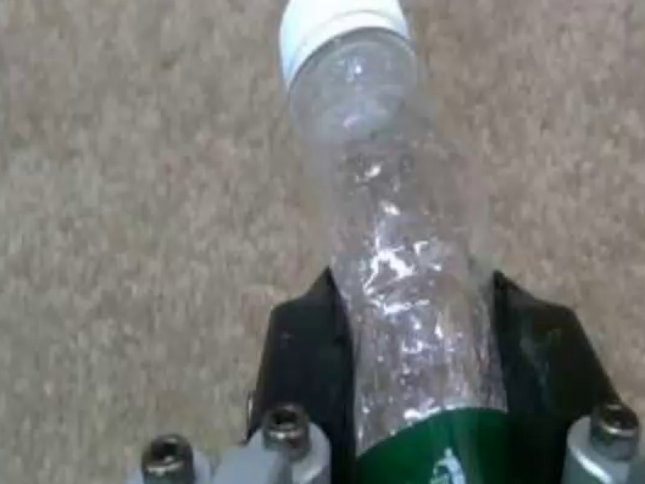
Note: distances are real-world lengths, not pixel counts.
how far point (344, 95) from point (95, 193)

8.2 cm

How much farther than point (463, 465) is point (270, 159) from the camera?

8.9 cm

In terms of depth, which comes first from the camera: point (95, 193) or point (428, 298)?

point (428, 298)

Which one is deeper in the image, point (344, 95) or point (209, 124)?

point (209, 124)

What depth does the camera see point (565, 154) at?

17.4 cm

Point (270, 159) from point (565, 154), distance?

8.8 cm

